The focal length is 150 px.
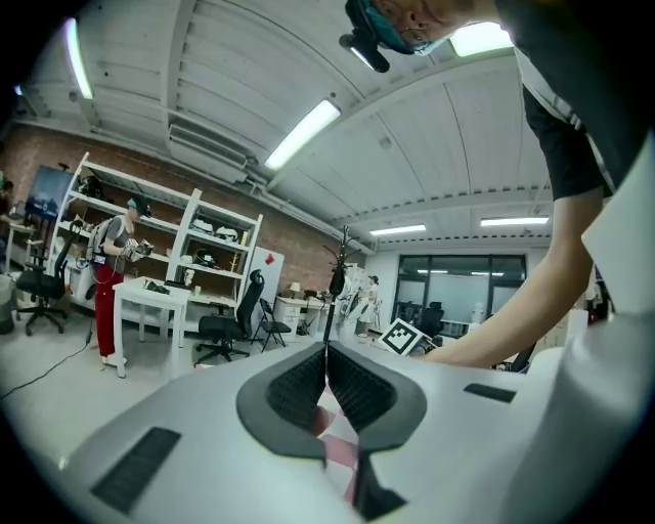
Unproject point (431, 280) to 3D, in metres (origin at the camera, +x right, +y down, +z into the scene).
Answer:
(2.691, 0.504, 3.466)

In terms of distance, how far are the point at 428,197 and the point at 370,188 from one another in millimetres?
929

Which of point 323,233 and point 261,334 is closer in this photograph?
point 261,334

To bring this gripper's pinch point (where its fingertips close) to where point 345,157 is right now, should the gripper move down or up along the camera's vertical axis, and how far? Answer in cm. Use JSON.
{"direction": "up", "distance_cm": 140.3}

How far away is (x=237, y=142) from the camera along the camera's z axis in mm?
1488

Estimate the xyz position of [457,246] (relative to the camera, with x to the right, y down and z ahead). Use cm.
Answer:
(317.1, -36.2, 302.6)

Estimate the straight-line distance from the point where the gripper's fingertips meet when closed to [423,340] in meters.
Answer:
0.27

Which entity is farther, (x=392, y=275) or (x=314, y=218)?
(x=392, y=275)

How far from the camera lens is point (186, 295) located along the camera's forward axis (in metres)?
1.08

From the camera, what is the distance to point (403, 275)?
4.01m

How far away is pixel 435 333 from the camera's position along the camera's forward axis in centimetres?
260.7

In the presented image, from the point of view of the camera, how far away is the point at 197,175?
1844 millimetres

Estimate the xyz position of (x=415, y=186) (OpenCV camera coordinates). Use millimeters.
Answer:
(1321, -1104, 1967)

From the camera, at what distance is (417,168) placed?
5.339 ft

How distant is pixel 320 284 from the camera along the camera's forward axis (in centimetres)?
357.7

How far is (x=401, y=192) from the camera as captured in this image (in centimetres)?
218.4

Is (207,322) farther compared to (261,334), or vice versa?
(261,334)

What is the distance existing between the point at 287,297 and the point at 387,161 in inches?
112.14

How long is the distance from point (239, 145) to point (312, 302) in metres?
2.86

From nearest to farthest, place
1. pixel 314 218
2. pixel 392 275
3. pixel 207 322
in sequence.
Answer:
1. pixel 207 322
2. pixel 314 218
3. pixel 392 275

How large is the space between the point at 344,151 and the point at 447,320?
4093 millimetres

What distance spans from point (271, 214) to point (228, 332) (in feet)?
7.28

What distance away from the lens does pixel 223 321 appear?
47.61 inches

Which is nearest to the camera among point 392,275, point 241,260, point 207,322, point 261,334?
point 207,322

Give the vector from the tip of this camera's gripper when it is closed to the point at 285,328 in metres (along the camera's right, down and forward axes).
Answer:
(-0.562, 0.859, 1.859)

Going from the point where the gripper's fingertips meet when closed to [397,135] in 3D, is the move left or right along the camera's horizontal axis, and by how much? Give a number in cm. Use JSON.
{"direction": "right", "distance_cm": 75.3}

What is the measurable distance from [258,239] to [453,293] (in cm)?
444.0
